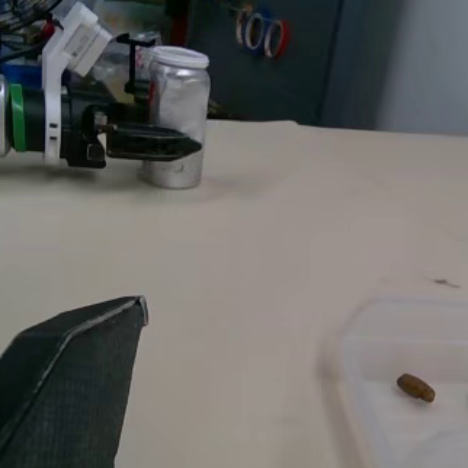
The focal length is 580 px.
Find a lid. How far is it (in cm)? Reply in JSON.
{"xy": [173, 55], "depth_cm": 46.6}
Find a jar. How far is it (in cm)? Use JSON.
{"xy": [180, 83], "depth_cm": 46.1}
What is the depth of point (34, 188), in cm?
47.8
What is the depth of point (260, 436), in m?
0.263
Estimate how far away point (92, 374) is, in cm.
7.8
